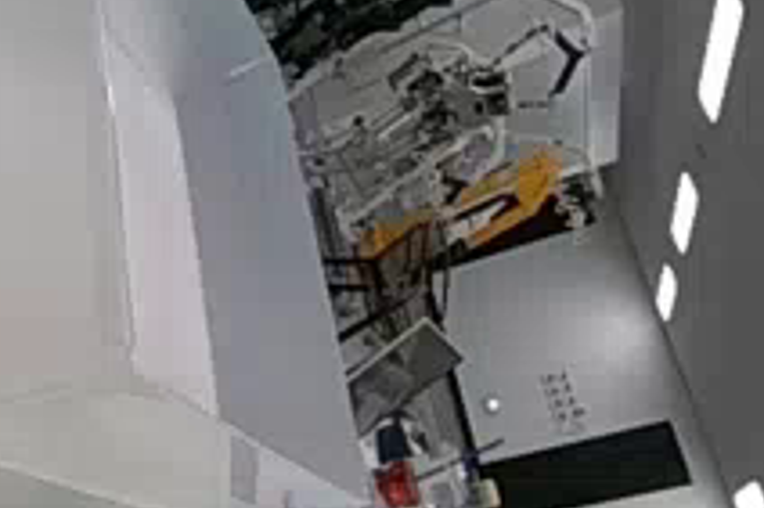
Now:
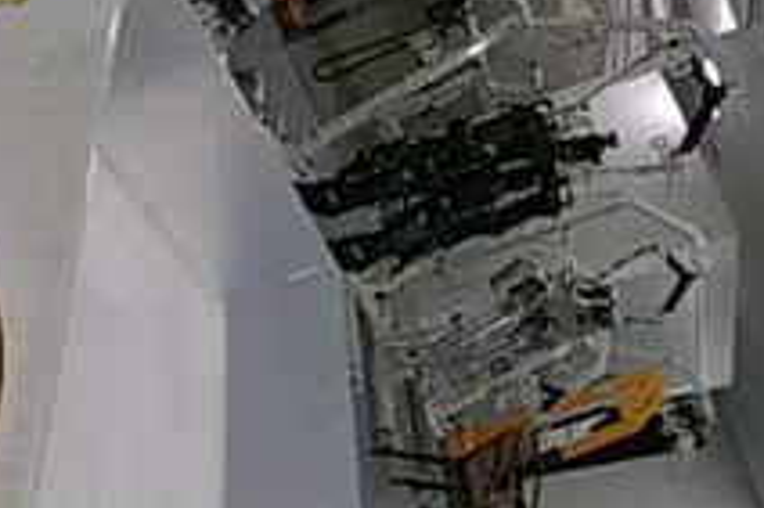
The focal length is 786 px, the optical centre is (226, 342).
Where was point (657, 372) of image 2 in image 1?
[550, 155]
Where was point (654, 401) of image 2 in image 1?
[548, 183]
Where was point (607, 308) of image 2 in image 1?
[502, 94]
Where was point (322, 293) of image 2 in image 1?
[263, 87]
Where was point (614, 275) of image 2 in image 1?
[507, 60]
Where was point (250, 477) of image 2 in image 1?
[222, 257]
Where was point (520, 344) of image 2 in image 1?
[422, 140]
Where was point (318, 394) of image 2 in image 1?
[273, 177]
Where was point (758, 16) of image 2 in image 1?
out of view
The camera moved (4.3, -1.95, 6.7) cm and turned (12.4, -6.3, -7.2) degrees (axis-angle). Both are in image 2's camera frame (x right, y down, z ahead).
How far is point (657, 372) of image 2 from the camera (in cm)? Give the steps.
Same point in image 1: (550, 155)
Lens distortion: small
Without the rotation = (550, 155) rotated by (-12.4, 6.3, 7.2) degrees = (659, 371)
Shift in x = 659 - 657 = 2 px, too small to triangulate
Estimated depth ≈ 555.0 cm
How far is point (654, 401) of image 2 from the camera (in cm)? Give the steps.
Same point in image 1: (548, 183)
Lens distortion: small
Without the rotation = (548, 183) rotated by (-12.4, 6.3, 7.2) degrees = (656, 400)
Shift in x = 656 - 654 = 2 px, too small to triangulate
Estimated depth ≈ 546.5 cm
